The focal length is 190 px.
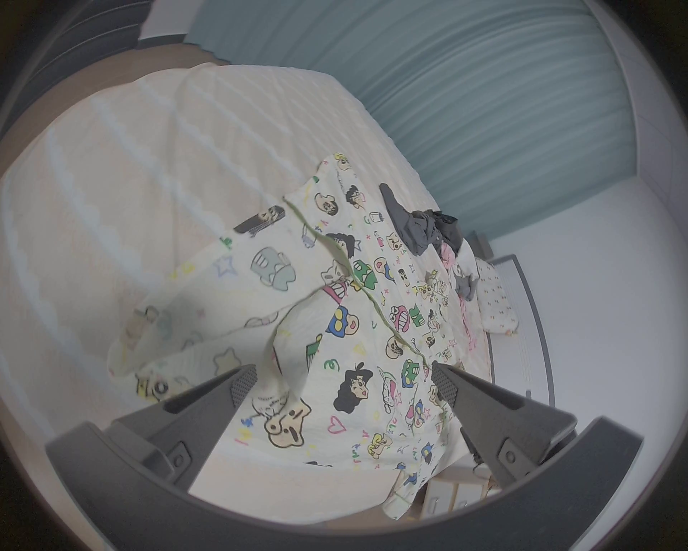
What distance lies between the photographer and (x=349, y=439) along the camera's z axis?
0.161m

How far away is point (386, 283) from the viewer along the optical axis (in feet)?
1.031

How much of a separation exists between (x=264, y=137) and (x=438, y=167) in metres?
1.492

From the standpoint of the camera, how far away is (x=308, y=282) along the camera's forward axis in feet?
0.668

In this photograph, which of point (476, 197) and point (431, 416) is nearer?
point (431, 416)

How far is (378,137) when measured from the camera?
726mm

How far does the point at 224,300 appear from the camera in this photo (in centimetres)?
13.4

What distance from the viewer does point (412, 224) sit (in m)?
0.441

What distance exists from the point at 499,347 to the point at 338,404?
1561 mm

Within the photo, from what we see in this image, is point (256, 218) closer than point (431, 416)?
Yes

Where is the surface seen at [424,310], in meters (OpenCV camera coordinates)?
(0.191, 0.082, 0.410)

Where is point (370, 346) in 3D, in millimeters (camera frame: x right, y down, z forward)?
(37, 96, 239)

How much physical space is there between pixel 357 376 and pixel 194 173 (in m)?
0.288

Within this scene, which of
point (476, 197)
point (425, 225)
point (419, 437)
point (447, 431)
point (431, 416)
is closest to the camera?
point (419, 437)

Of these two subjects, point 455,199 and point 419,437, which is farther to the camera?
point 455,199

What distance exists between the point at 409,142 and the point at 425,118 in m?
0.215

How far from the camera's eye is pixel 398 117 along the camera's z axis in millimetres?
1017

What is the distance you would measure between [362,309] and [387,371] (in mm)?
100

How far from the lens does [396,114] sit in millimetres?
1001

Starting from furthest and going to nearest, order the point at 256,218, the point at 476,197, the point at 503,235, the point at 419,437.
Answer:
1. the point at 503,235
2. the point at 476,197
3. the point at 419,437
4. the point at 256,218

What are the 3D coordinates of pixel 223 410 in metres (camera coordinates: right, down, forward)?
(-0.052, 0.059, 0.061)

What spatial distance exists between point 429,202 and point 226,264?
109.7 centimetres

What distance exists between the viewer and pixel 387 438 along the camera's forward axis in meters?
0.198
